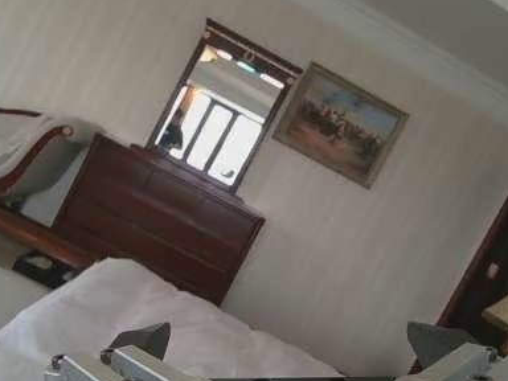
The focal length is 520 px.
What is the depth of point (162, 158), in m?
3.606
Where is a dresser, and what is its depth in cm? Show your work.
Location: (134, 205)
Opposite edges: (75, 178), (241, 261)
Apparent span = √((241 - 75)² + (261 - 178)²) = 186 px
Actual span ≈ 115.2 cm
Depth = focal length × actual span / apparent span = 520 × 115.2 / 186 = 322.1 cm
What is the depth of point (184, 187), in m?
3.260
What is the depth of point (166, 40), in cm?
360.3
